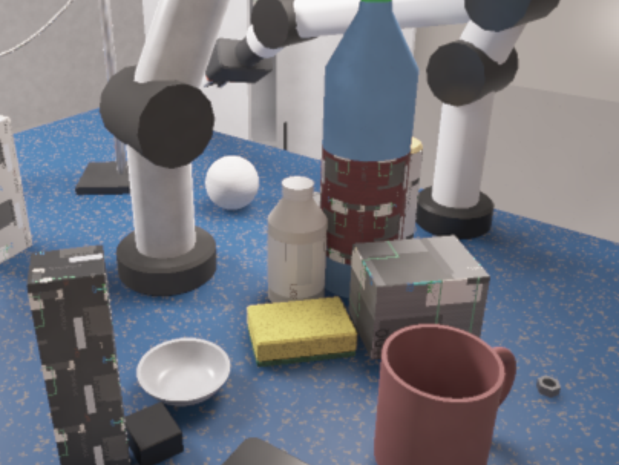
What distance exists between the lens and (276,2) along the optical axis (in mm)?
827

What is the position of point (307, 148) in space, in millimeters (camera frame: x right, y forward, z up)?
(-8, 1919, 252)

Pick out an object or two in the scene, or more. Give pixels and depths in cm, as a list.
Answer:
- box (80, 370): 40.0 cm
- block (153, 435): 48.3 cm
- ball (232, 183): 81.6 cm

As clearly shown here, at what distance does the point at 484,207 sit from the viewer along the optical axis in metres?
0.806

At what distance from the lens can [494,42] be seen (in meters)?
0.698

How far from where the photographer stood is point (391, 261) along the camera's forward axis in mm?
601

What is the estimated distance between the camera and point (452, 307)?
0.593m

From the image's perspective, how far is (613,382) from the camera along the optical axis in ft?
1.944

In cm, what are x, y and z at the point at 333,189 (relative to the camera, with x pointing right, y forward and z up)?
(2.3, 64.2, 4.3)

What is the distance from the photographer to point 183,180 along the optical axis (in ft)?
2.132

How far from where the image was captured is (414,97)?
0.609 meters
